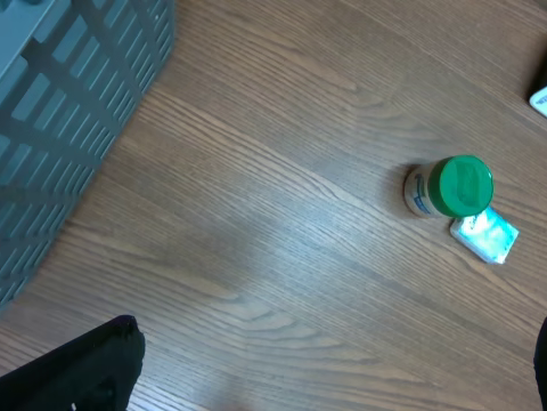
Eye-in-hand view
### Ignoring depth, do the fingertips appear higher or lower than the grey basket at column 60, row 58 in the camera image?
lower

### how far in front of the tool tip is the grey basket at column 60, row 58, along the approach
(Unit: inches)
5.3 in

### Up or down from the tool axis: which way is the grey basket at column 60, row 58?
up

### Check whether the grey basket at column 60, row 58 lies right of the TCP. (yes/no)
no

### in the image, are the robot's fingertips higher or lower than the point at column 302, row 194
lower

